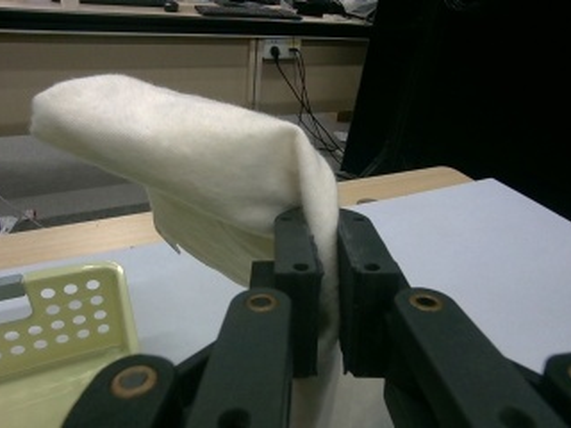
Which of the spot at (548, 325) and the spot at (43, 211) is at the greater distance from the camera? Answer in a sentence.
Ranking the spot at (548, 325) and the spot at (43, 211) by depth, the farther comes out as the spot at (43, 211).
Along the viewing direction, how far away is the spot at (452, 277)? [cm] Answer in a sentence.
Measured from the camera, the spot at (452, 277) is 44.7 cm away.
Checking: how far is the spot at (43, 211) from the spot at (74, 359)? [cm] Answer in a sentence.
The vector from the spot at (43, 211) to the spot at (74, 359) has a length of 153.7 cm.
